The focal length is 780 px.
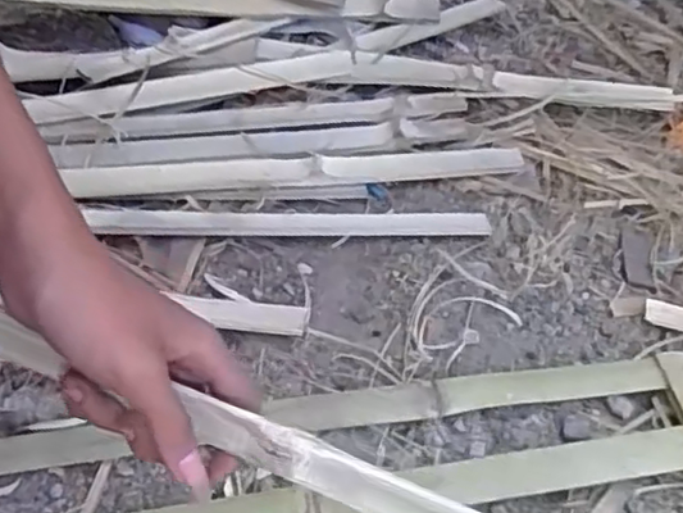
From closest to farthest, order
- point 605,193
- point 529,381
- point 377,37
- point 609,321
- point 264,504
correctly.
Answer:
point 264,504 < point 529,381 < point 609,321 < point 605,193 < point 377,37

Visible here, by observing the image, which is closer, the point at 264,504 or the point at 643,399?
the point at 264,504

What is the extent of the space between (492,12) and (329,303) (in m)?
0.42

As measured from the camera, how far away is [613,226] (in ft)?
2.21

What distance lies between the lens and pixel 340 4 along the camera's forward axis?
79.0 cm

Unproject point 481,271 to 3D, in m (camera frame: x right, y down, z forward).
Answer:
(0.113, 0.012, 0.630)

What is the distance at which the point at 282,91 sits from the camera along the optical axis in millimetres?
730

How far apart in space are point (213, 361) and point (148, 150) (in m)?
0.35

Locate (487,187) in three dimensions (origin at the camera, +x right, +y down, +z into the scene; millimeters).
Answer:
(130, -61, 693)

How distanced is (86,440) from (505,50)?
23.45 inches

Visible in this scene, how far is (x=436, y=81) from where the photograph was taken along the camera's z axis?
731 millimetres

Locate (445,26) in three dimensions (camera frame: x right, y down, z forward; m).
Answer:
(0.110, -0.244, 0.826)

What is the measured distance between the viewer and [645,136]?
743 mm

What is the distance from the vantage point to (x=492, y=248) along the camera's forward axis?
0.65 metres

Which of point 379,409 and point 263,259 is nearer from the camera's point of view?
point 379,409

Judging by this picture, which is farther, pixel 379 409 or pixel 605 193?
pixel 605 193

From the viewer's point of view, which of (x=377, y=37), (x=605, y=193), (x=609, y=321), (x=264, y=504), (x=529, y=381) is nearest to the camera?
(x=264, y=504)

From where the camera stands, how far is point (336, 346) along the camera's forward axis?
1.924ft

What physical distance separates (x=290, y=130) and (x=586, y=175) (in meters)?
0.27

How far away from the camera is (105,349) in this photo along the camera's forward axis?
1.091 feet

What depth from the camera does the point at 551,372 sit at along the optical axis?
22.16 inches

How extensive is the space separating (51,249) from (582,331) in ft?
1.39

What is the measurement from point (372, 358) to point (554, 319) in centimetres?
15.3
